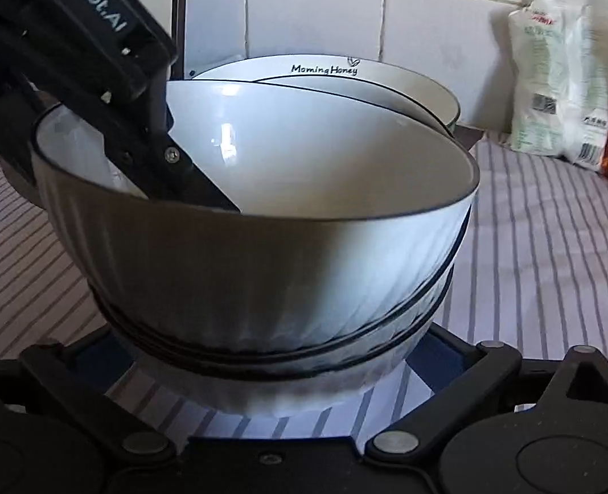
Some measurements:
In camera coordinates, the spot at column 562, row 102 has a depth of 30.2 centimeters.
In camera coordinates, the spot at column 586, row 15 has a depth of 28.6 centimeters.
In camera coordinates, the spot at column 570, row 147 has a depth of 31.6 centimeters.
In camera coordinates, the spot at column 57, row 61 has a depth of 8.2 centimeters.
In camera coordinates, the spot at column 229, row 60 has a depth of 44.4 centimeters.
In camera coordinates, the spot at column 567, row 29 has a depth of 29.3 centimeters.
